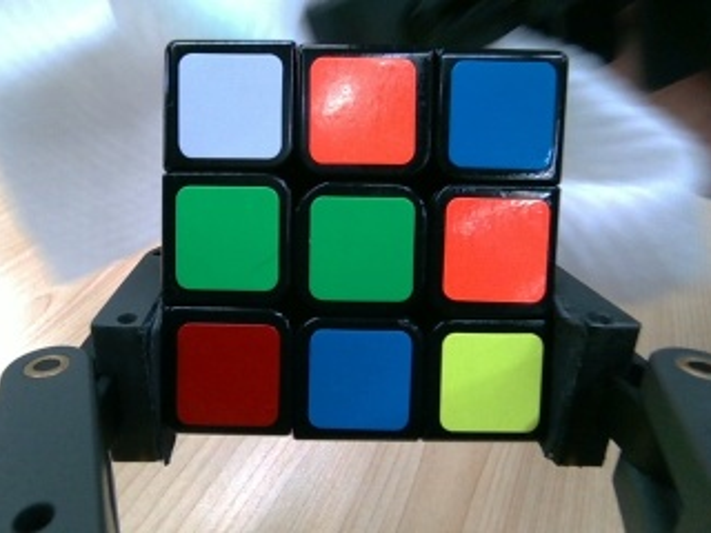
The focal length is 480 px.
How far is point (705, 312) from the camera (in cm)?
25.0
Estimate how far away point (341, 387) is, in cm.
7.9
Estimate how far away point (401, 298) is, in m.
0.078
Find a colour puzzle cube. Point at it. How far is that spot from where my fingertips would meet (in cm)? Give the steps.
Where the fingertips would meet: at (331, 275), depth ~ 11.2 cm
Colour puzzle cube: at (363, 161), depth ~ 7.6 cm
Forward = object depth - fingertip depth = 7.6 - 11.2 = -3.6 cm
Right of the fingertips ~ 0.2 cm
Down from the fingertips ~ -1.9 cm
Total distance = sqrt(forward**2 + right**2 + down**2) = sqrt((-3.6)**2 + 0.2**2 + (-1.9)**2) = 4.1 cm
